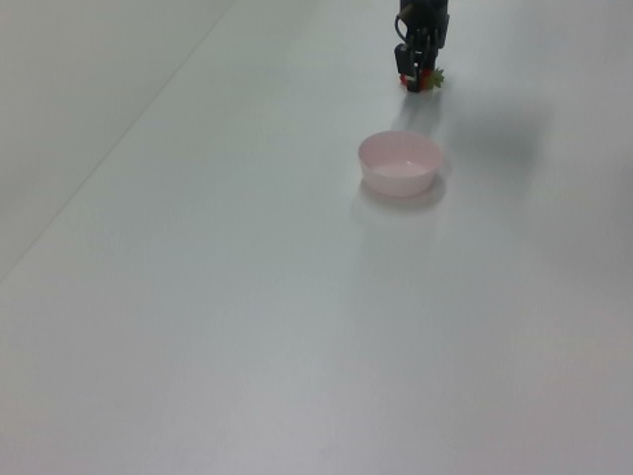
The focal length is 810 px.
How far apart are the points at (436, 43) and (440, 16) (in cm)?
7.6
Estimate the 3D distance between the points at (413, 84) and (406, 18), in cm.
12.1
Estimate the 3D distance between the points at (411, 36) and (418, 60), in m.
0.046
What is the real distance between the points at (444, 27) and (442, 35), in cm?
1.4
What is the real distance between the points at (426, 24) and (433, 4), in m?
0.035
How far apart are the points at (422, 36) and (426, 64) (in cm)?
9.6
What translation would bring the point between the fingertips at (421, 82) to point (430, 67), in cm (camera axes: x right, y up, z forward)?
1.6, 2.5, 0.1
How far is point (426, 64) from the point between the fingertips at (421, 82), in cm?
3.2
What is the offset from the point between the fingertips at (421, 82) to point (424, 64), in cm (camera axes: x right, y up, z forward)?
0.6, 3.1, 0.7
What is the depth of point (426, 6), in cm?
126.0
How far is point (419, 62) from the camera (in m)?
1.327
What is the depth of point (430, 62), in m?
1.385
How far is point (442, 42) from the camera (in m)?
1.377
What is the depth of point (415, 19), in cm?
127.9
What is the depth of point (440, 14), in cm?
127.4
